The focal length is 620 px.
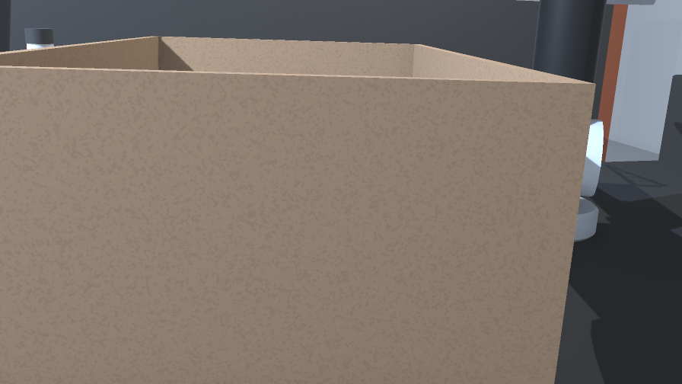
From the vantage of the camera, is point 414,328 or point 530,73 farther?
point 530,73

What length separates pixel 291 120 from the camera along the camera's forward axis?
14.18 inches

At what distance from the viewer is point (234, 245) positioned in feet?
1.244

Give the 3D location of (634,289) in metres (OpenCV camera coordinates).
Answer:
(0.295, 0.098, 0.625)

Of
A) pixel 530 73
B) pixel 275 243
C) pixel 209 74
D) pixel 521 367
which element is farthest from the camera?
pixel 530 73

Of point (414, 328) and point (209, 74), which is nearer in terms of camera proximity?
point (209, 74)

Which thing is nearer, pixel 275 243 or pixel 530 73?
pixel 275 243

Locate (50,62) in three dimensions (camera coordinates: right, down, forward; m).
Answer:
(-0.249, -0.111, 0.532)

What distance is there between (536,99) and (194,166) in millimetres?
205

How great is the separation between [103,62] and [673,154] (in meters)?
1.331

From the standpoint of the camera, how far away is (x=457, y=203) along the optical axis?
37.9cm

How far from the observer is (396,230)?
1.252 feet

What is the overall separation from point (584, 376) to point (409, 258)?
187 mm

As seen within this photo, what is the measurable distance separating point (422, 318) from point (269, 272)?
0.103m

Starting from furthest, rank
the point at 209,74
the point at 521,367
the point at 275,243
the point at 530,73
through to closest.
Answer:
the point at 530,73 → the point at 521,367 → the point at 275,243 → the point at 209,74

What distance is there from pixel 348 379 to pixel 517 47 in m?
1.142

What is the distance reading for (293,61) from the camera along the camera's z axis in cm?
92.8

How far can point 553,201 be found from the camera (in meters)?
0.381

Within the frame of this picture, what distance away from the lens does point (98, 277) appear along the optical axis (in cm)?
38.0

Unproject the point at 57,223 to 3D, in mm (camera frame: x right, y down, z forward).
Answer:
(-169, 19, 370)

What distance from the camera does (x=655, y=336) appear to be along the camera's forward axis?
53.0 cm

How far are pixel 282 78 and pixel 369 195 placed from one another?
0.087 metres

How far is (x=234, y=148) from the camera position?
0.363 meters
